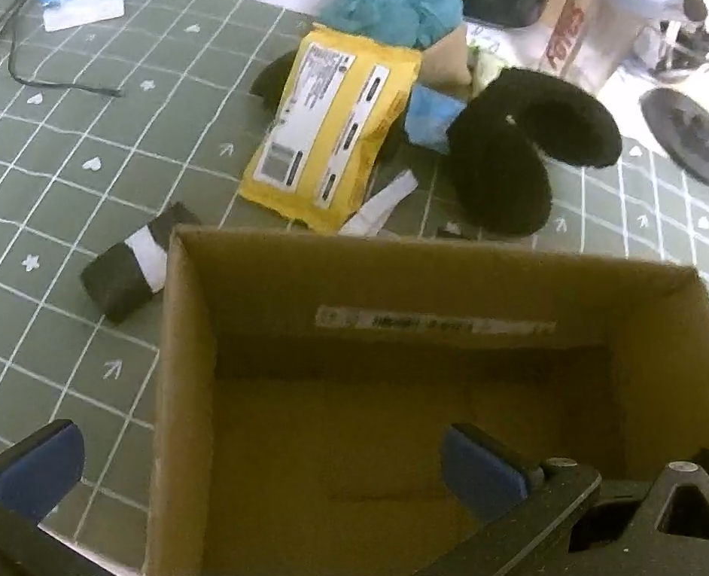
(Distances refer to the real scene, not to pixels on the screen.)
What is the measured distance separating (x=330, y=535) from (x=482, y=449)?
22.3 centimetres

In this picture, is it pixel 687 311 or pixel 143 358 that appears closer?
pixel 687 311

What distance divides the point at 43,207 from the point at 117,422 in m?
0.176

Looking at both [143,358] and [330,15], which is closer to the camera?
[143,358]

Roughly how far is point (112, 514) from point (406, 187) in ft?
0.990

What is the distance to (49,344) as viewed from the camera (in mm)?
323

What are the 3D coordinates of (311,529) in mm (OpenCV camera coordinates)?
(-22, 140, 303)

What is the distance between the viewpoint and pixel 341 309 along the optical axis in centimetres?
24.7

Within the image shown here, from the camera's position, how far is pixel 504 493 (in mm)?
101

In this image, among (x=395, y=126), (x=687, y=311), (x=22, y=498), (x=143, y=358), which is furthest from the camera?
(x=395, y=126)

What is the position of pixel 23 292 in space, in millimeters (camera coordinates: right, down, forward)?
(-224, 3, 335)

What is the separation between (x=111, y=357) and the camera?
32.9 centimetres

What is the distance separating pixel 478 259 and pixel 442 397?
15.5 cm

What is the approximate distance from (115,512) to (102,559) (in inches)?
1.18

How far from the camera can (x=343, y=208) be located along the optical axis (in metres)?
0.383

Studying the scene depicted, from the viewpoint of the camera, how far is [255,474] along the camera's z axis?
0.311m

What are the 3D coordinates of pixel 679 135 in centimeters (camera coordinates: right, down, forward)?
(37.5, -16.9, 54.2)

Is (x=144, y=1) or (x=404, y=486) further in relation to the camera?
(x=144, y=1)

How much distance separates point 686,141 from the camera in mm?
540

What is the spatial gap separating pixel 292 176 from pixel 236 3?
0.264m

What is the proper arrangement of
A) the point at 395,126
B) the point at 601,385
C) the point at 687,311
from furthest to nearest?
the point at 395,126 → the point at 601,385 → the point at 687,311

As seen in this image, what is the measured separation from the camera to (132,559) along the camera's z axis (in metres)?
0.277

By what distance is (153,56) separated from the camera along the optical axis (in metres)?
0.456
